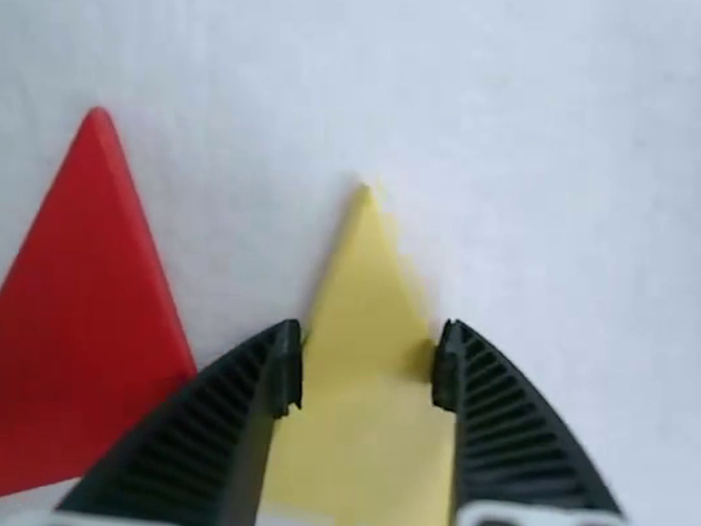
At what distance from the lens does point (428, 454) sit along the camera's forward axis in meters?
0.15

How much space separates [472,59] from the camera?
12.0cm

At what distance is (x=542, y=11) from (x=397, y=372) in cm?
8.3

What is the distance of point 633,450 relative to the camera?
146mm

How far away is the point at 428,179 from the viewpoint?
12.6 cm

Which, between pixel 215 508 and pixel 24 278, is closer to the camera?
pixel 215 508

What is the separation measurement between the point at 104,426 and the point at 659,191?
13.2cm

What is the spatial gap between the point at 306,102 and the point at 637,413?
106mm

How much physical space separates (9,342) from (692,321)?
0.15 m

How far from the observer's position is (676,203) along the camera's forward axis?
0.429ft

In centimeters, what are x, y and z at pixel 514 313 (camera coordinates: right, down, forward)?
(3.7, 1.1, 13.5)

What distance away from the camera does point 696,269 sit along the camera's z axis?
0.13 meters

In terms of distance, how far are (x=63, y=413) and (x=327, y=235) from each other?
70mm

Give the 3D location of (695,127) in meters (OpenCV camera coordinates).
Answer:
(0.072, -0.029, 0.126)

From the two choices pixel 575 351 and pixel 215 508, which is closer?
pixel 215 508

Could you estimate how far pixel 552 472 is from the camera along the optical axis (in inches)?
3.52

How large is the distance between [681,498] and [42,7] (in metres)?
0.18

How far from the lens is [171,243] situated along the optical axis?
0.12 m

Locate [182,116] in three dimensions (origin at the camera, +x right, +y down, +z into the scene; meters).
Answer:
(-0.033, -0.029, 0.118)

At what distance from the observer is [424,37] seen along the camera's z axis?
0.387ft
